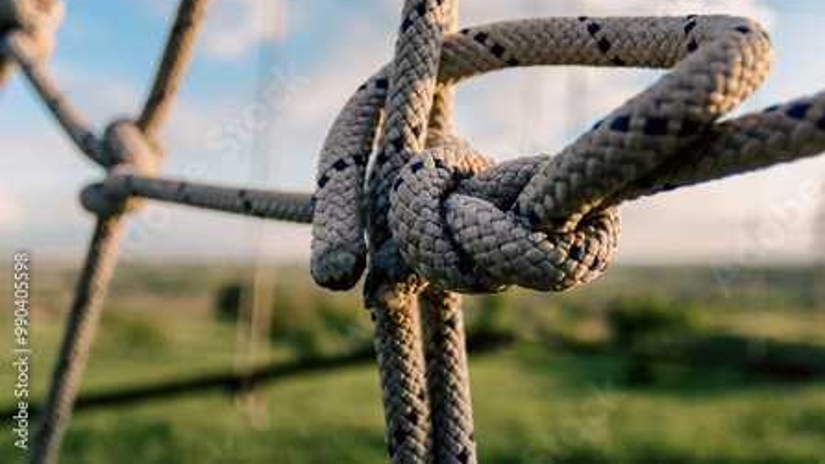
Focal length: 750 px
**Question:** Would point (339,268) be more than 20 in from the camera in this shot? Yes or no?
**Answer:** No.

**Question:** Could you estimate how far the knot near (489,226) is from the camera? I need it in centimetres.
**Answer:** Depth: 20.0 cm.

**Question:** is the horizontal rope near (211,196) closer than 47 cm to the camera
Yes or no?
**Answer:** Yes.

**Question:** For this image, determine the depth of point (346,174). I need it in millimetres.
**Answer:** 228 mm from the camera.

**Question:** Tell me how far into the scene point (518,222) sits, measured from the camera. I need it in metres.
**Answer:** That's 0.200 m.

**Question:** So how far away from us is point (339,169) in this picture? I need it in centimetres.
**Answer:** I'd say 23.0 cm.

